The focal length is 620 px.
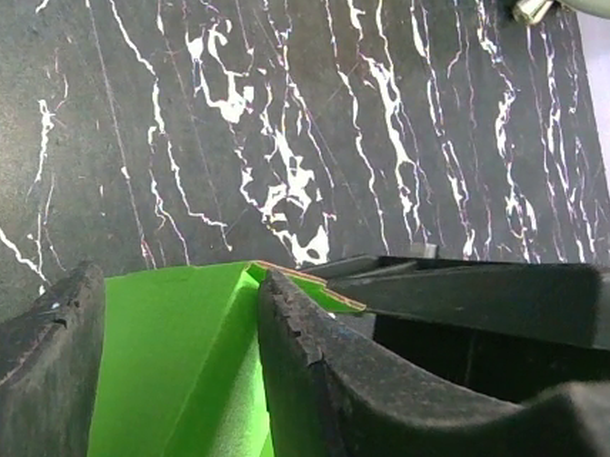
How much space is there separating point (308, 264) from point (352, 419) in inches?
8.95

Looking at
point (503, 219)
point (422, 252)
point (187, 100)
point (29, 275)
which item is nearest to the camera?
point (29, 275)

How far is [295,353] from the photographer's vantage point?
9.6 centimetres

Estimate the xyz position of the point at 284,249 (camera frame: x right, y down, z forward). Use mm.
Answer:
(-10, 9, 283)

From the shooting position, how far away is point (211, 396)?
136mm

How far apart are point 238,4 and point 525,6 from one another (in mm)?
320

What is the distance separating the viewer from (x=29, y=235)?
0.184 m

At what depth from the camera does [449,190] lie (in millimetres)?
417

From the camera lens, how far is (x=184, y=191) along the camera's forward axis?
0.238m

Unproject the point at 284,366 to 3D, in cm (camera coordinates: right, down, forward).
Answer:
(-0.4, 2.3, 10.4)

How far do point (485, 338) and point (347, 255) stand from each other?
11.5cm

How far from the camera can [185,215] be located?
23.8 centimetres

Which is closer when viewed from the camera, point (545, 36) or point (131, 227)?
point (131, 227)

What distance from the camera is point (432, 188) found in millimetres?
399

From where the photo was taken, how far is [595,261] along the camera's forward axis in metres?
0.646

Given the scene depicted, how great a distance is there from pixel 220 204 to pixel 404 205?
0.148 metres

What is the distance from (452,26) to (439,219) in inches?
5.45

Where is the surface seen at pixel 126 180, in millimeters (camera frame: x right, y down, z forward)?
(-65, -17, 216)

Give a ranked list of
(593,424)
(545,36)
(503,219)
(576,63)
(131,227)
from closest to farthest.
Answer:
1. (593,424)
2. (131,227)
3. (503,219)
4. (545,36)
5. (576,63)

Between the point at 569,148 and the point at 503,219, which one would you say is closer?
the point at 503,219

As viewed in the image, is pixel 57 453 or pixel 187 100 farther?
pixel 187 100

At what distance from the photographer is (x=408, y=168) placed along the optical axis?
0.377 metres

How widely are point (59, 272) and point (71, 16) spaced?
89 millimetres
